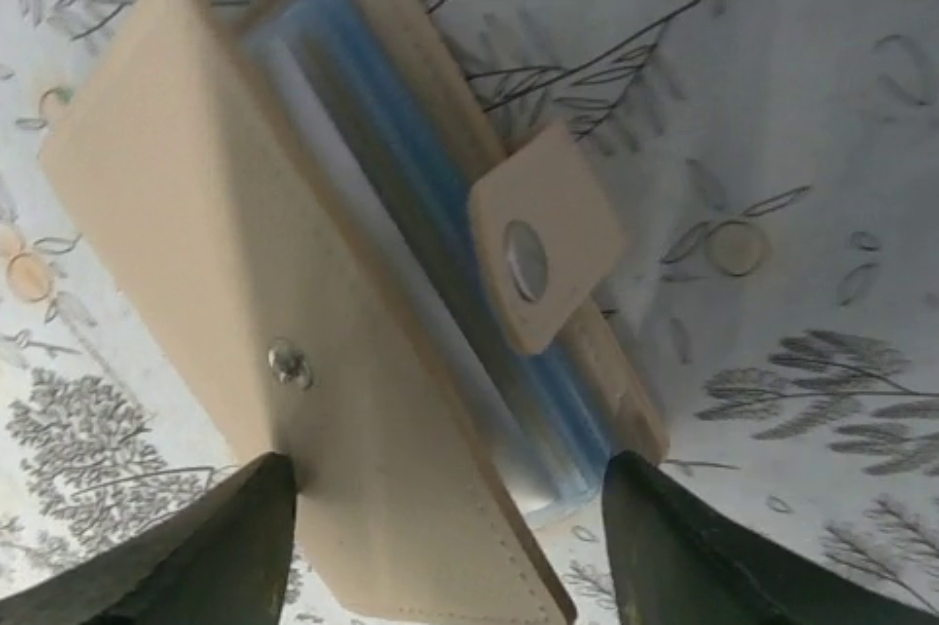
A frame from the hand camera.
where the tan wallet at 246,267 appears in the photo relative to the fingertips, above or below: above
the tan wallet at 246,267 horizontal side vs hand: left
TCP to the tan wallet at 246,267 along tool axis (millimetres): 7
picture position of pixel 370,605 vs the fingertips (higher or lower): lower
